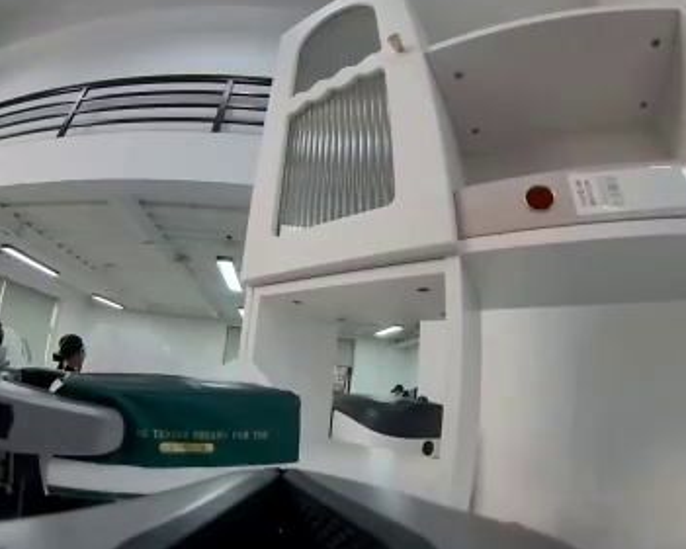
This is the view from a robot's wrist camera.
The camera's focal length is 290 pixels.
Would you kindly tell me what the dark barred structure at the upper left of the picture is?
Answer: A railing
Which is farther from the spot the photo was taken from, the point at 319,258 or the point at pixel 172,419? Answer in JSON.
Answer: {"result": "point at 319,258"}
What is the distance between the point at 319,258 and the point at pixel 172,419, measured point to point in millimetres? No need to be exact. Answer in JSON.
Answer: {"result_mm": 255}
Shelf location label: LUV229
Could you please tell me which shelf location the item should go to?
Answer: LUV229
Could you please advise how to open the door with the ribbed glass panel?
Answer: Pull gently by its knob
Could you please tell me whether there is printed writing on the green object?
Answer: Yes, there is
